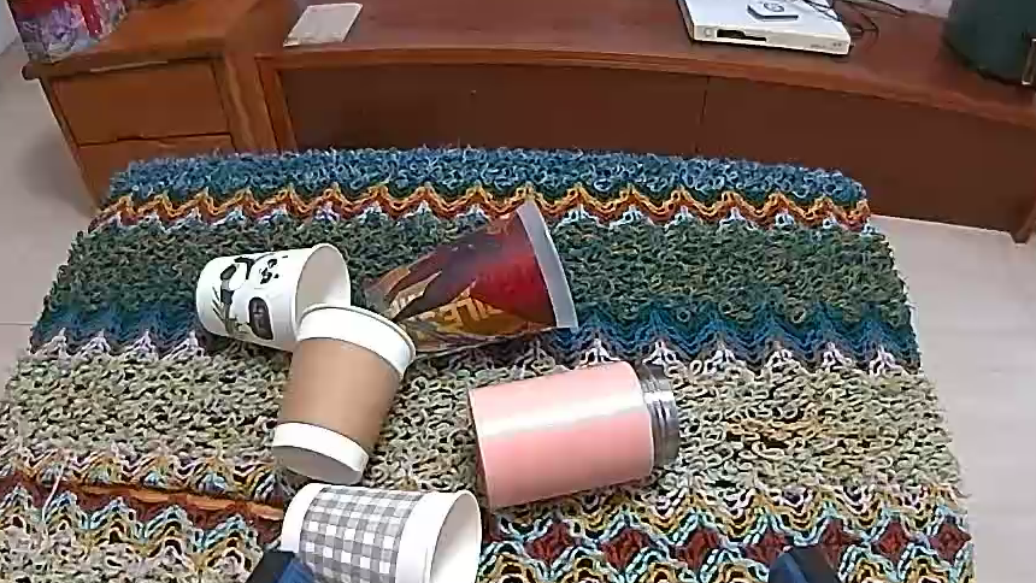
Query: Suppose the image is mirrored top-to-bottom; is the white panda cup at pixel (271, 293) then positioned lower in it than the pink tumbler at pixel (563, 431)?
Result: Yes.
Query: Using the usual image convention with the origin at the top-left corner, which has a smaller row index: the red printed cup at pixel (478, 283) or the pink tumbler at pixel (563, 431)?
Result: The red printed cup.
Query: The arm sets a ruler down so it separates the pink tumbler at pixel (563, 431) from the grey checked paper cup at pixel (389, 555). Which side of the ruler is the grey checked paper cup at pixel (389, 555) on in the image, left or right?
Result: Left.
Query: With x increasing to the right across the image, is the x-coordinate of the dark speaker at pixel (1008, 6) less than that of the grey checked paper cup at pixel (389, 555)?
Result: No.
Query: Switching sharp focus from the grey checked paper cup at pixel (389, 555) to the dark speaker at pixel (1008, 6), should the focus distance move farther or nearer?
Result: Farther.
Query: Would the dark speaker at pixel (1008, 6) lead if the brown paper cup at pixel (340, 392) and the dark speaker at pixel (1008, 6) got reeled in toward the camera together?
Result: No.
